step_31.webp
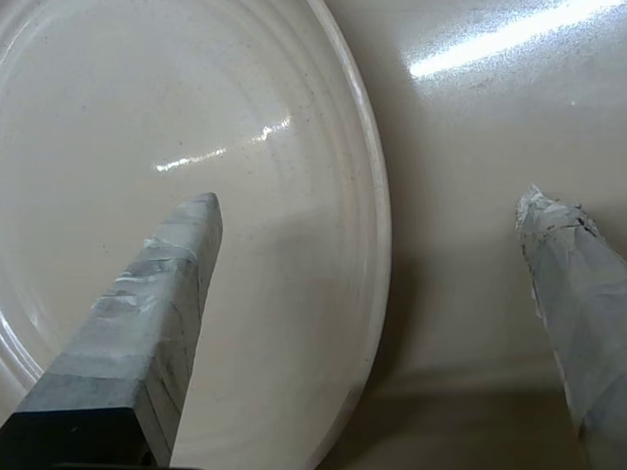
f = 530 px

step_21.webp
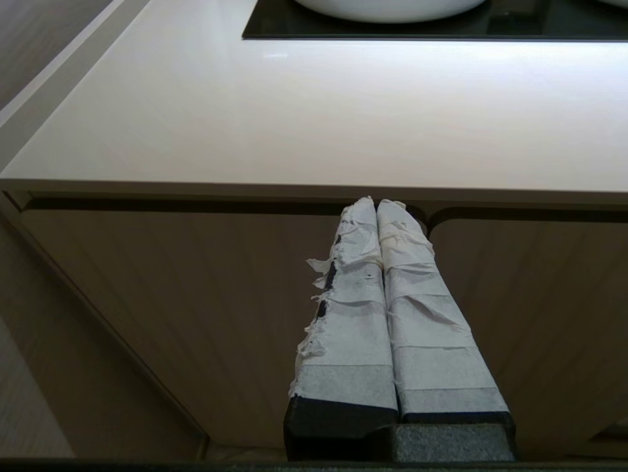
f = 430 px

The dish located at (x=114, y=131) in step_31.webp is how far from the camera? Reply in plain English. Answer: The dish located at (x=114, y=131) in step_31.webp sits about 180 millimetres away.
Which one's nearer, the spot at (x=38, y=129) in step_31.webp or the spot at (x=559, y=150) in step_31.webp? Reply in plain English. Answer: The nearer one is the spot at (x=559, y=150) in step_31.webp.
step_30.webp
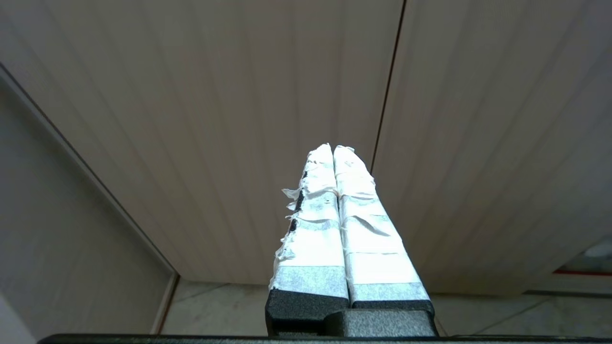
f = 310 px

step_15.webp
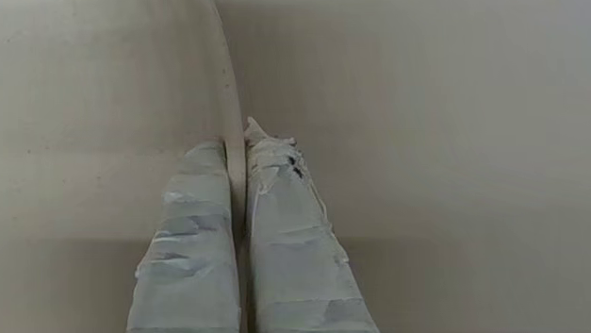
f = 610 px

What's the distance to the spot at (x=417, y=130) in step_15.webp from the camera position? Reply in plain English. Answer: Close to 179 millimetres.
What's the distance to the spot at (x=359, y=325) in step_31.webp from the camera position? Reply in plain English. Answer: It's roughly 143 millimetres from the lens.
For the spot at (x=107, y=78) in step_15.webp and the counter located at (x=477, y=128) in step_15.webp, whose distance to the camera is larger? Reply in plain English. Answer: Farther: the counter located at (x=477, y=128) in step_15.webp
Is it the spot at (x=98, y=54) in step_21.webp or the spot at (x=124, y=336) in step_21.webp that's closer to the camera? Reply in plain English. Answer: The spot at (x=98, y=54) in step_21.webp sits closer.
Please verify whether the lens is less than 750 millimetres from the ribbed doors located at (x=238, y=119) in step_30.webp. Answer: Yes
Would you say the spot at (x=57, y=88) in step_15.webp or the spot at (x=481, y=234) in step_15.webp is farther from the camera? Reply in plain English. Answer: The spot at (x=481, y=234) in step_15.webp is farther.
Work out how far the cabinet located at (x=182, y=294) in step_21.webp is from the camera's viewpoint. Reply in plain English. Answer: Close to 547 millimetres.
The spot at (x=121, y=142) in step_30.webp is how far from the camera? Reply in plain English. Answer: Approximately 460 millimetres.
